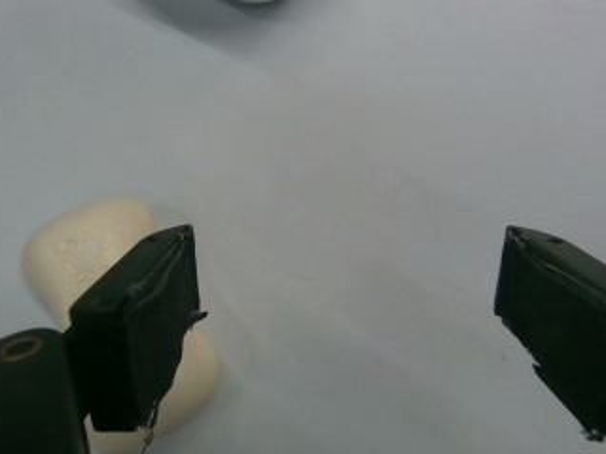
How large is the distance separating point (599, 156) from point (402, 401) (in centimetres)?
16.8

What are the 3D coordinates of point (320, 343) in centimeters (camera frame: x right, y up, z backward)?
(0.8, -4.9, -17.3)

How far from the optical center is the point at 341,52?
0.236 m

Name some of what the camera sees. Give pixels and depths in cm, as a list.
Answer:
- pale soap bar (89, 260): 15.0 cm

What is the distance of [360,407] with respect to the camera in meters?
0.164

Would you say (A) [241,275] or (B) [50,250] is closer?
(B) [50,250]

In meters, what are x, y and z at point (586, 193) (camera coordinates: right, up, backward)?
(0.144, 0.017, -0.205)

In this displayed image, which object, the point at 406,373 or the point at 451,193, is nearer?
the point at 406,373

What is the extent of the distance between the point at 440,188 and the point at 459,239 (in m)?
0.028

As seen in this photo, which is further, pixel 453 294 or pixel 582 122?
pixel 582 122

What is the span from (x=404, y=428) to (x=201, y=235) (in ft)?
0.389

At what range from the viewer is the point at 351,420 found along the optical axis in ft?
0.533

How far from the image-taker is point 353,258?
7.41 inches

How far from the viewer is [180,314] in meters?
0.085

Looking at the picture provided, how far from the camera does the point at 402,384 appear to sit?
6.62 inches

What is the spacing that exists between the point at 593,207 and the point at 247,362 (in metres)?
0.185

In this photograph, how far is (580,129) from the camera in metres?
0.220

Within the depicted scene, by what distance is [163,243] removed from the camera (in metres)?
0.087
